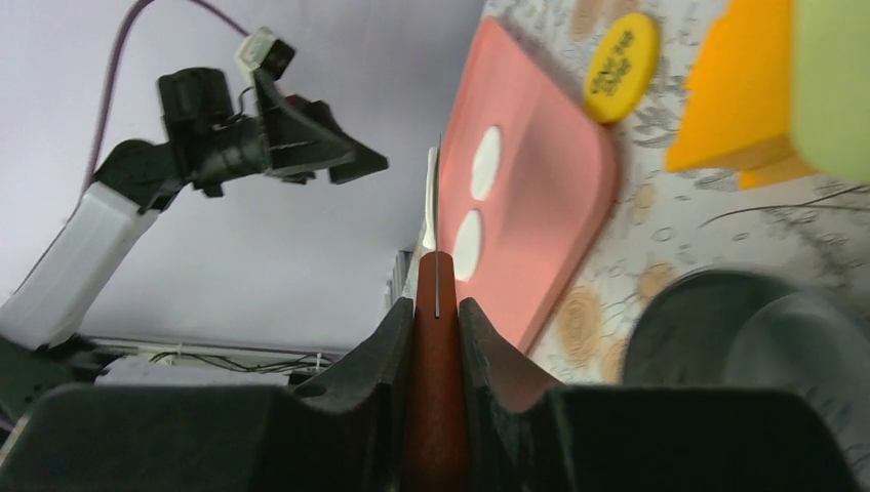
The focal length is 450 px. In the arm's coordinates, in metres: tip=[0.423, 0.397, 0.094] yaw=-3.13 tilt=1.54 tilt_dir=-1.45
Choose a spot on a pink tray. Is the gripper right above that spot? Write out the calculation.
Pink tray: pixel (545, 207)
Where the gripper would land: (652, 333)
Gap right in the image ≈ -0.051 m
Gap up in the image ≈ 0.101 m
Image right, in the arm's axes = (cos(yaw), sin(yaw)) = (cos(-3.13), sin(-3.13)) = (-1.000, -0.012)
Image up, in the arm's axes = (-sin(yaw), cos(yaw)) = (0.012, -1.000)
Move = gap right · image right + gap up · image up = -0.051 · (-1.000, -0.012) + 0.101 · (0.012, -1.000) = (0.052, -0.100) m
Target = tip + move = (0.423, 0.397) + (0.052, -0.100) = (0.475, 0.297) m
Distance to move = √(0.052² + (-0.100)²) = 0.113 m
Lined up (within 0.02 m)? 0.113 ≥ 0.02, so no
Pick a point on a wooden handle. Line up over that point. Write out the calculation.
Wooden handle: pixel (436, 458)
Where the gripper would land: (652, 333)
Gap right in the image ≈ 0.041 m (measured parallel to the ground, though from here the point appears left of the landing spot)
Gap up in the image ≈ -0.053 m
Image right, in the arm's axes = (cos(yaw), sin(yaw)) = (cos(-3.13), sin(-3.13)) = (-1.000, -0.012)
Image up, in the arm's axes = (-sin(yaw), cos(yaw)) = (0.012, -1.000)
Move = gap right · image right + gap up · image up = 0.041 · (-1.000, -0.012) + (-0.053) · (0.012, -1.000) = (-0.042, 0.053) m
Target = tip + move = (0.423, 0.397) + (-0.042, 0.053) = (0.381, 0.450) m
Distance to move = √((-0.042)² + 0.053²) = 0.068 m
Lined up before moving (within 0.02 m)? 0.068 ≥ 0.02, so no
